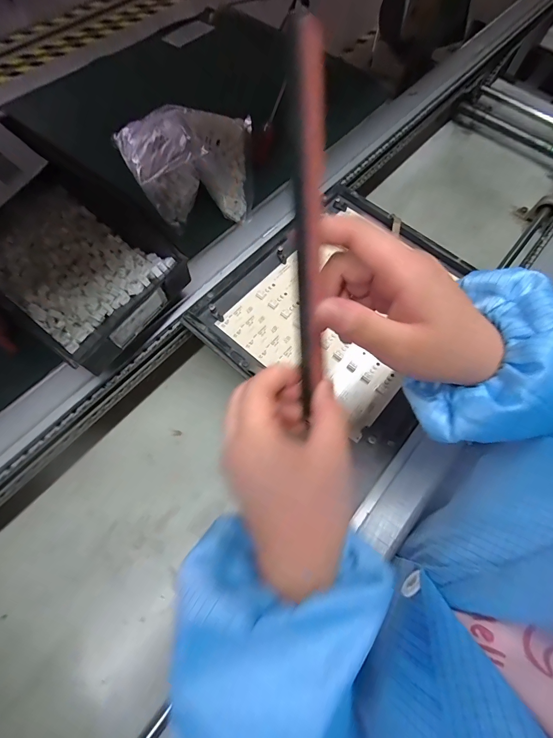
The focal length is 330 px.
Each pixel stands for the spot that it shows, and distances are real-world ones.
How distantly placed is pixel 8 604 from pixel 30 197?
44.9 centimetres

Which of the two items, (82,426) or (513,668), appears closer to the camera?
(513,668)

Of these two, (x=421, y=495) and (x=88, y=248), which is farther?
(x=88, y=248)

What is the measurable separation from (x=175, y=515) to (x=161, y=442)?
0.306ft

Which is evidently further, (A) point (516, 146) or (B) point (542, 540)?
(A) point (516, 146)

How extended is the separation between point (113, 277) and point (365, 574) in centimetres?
37.0

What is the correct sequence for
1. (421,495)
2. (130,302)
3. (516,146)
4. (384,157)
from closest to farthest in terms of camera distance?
(421,495) < (130,302) < (384,157) < (516,146)

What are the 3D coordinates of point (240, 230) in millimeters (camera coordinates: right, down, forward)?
(-48, -185, 444)

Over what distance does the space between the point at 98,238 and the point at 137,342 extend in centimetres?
12.4

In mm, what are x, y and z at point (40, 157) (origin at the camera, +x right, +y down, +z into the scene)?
(-239, -214, 337)

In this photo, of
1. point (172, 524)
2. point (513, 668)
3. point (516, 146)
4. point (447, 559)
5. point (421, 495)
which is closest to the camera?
point (513, 668)

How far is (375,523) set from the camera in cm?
31.1

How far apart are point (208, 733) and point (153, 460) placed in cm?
30.9

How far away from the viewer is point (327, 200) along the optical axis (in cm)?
46.4

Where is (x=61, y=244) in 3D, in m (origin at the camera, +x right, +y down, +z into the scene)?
(-0.241, -0.140, 0.374)

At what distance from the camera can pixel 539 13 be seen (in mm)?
682

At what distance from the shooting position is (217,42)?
62.2cm

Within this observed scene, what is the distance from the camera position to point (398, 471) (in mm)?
327

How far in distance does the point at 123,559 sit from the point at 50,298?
0.307 meters

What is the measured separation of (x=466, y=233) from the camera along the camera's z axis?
0.599 metres

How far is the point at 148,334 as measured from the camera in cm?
40.5

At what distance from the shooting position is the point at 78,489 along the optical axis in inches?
16.06

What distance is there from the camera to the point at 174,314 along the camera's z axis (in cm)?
39.8
